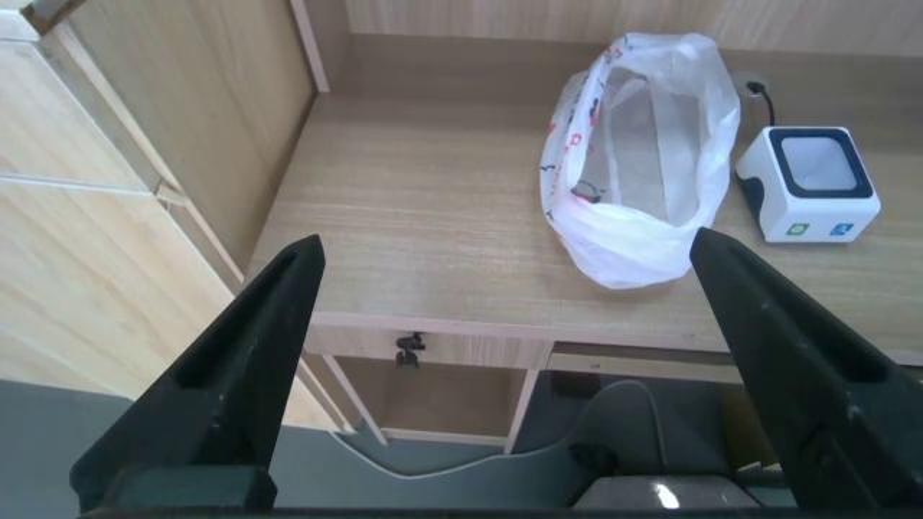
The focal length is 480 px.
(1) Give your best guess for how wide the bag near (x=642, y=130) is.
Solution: 7.6 in
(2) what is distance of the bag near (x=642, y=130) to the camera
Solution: 23.6 in
